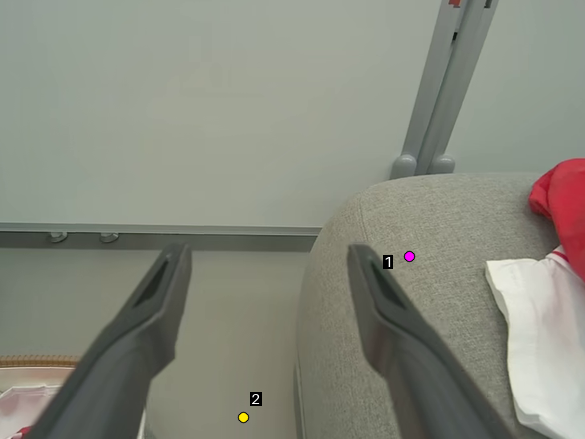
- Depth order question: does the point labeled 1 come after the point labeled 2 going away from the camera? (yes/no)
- No
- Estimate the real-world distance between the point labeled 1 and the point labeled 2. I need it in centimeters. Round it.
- 36 centimeters
